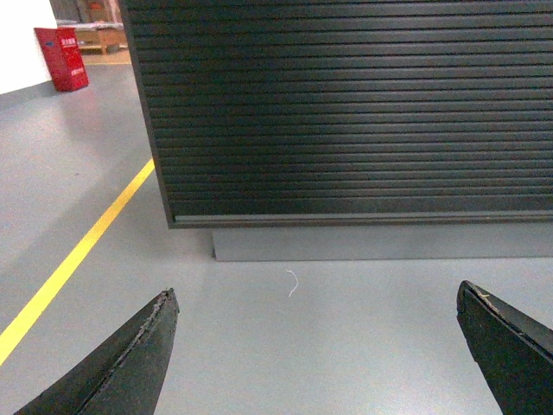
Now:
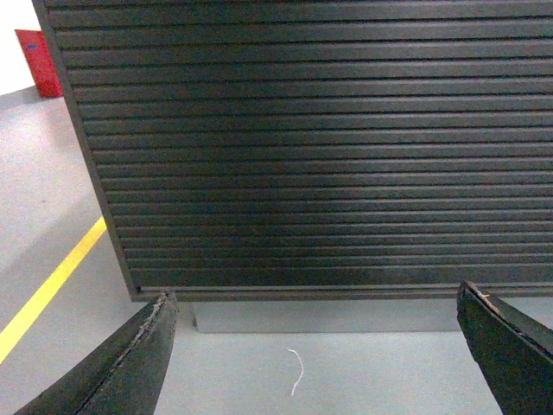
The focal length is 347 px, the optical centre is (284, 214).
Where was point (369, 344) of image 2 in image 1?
[354, 269]
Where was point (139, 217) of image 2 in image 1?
[181, 158]
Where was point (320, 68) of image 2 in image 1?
[313, 45]
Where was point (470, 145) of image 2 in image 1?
[420, 101]
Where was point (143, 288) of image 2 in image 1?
[177, 218]
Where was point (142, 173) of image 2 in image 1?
[185, 123]
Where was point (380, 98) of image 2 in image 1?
[355, 67]
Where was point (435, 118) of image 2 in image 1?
[394, 81]
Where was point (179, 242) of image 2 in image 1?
[209, 178]
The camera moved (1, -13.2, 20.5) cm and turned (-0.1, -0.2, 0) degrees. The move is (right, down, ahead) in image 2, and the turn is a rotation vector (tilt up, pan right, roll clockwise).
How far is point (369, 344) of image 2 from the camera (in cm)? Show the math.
Match in image 1: (354, 269)
Lens distortion: small
Corrected for the turn = (354, 269) rotated by (0.1, 0.2, 0) degrees = (355, 268)
Disparity in y = 268 - 344 = -76 px
Pixels from centre = 268 - 214 = 54 px
Depth = (focal length * move down - pixels from centre * move ahead) / disparity = (347 * (-13.2) - 54 * 20.5) / (-76) = (-4580.4 - 1107) / (-76) = -5687.4 / (-76) = 74.8 cm
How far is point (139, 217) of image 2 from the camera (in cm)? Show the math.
Match in image 1: (181, 158)
Lens distortion: small
Corrected for the turn = (181, 158) rotated by (0.1, 0.2, 0) degrees = (182, 157)
Disparity in y = 157 - 217 = -60 px
Pixels from centre = 157 - 214 = -57 px
Depth = (focal length * move down - pixels from centre * move ahead) / disparity = (347 * (-13.2) - (-57) * 20.5) / (-60) = (-4580.4 - (-1168.5)) / (-60) = -3411.9 / (-60) = 56.9 cm
